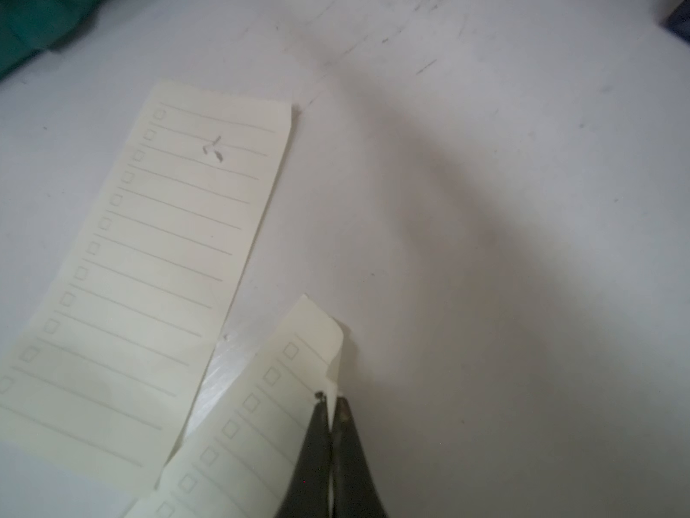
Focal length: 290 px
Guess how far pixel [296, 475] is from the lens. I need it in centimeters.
6.8
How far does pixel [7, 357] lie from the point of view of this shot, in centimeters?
9.7
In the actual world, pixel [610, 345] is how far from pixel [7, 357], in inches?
8.3
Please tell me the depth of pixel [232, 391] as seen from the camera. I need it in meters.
0.097
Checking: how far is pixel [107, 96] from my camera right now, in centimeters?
11.9
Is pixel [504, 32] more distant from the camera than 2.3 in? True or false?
true
